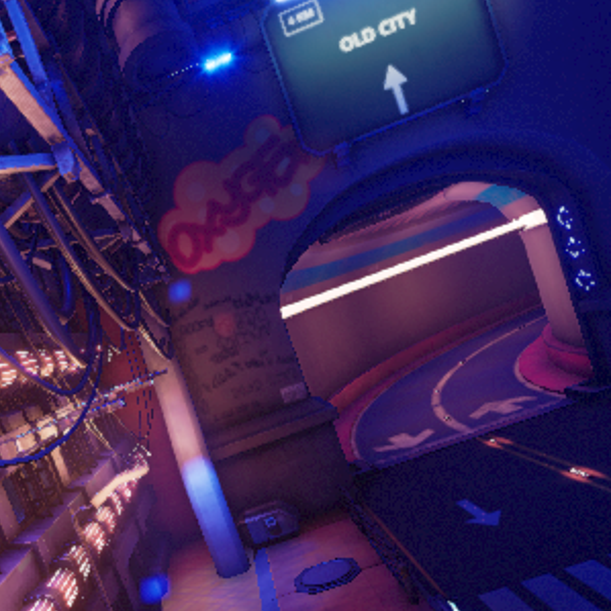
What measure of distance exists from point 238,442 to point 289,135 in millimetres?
11819

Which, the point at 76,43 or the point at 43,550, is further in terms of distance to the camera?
the point at 43,550

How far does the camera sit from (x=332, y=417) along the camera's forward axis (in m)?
25.6

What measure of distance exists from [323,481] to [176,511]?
6.78 m

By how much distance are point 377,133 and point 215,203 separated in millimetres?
6368

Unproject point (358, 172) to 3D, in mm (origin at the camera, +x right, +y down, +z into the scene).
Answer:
(1712, -4778, 26941)

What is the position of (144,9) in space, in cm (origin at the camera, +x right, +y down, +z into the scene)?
(-535, -928, 2218)

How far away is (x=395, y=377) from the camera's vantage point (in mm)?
55117

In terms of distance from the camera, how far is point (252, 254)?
26235 mm

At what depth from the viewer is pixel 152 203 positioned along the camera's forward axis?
23.9 m

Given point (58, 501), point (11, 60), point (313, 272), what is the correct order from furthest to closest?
point (313, 272) → point (58, 501) → point (11, 60)

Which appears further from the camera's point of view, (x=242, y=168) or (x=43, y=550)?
(x=242, y=168)

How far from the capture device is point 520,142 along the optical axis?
29086 millimetres

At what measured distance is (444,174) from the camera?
30.2 metres

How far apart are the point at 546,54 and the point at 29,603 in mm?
26117

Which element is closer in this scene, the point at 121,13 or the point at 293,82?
the point at 121,13

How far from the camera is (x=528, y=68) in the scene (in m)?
27.9

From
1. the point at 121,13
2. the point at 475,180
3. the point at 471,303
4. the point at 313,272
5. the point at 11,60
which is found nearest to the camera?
the point at 11,60

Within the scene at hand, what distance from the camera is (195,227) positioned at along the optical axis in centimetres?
2599

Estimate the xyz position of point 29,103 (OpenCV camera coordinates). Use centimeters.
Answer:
(-261, -189, 617)

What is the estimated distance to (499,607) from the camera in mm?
15620

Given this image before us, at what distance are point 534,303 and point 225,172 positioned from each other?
2017 inches

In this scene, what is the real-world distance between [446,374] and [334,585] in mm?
31863
